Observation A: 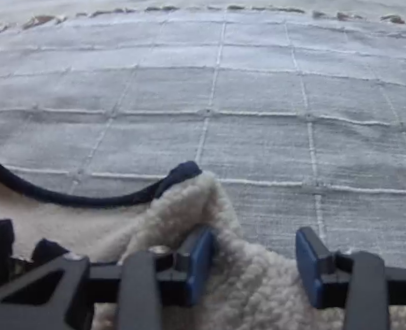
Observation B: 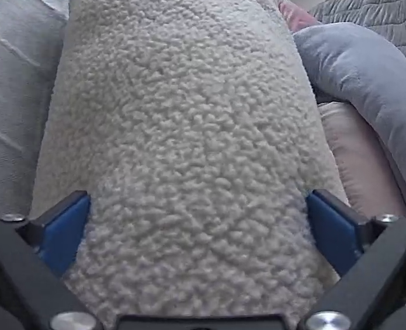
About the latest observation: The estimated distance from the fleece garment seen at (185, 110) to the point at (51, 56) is seven inches.
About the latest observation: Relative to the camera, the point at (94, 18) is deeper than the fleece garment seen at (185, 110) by two inches.
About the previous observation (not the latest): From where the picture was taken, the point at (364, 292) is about three inches away.
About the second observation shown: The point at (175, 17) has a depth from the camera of seven inches.
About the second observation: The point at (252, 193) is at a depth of five inches.
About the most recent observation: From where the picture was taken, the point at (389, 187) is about thirty-five inches away.
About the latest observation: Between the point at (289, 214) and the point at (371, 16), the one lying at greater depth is the point at (371, 16).
